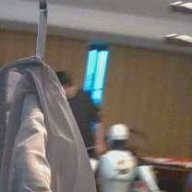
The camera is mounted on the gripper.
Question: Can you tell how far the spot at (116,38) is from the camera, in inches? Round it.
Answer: Approximately 194 inches.

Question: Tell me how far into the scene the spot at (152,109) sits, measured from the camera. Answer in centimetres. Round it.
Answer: Maybe 543 centimetres.

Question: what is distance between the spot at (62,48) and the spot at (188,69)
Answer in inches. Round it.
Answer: It's about 72 inches.

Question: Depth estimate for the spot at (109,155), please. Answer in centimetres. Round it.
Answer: The spot at (109,155) sits about 290 centimetres away.

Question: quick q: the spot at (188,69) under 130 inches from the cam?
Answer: no

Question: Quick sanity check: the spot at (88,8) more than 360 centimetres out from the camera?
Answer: yes

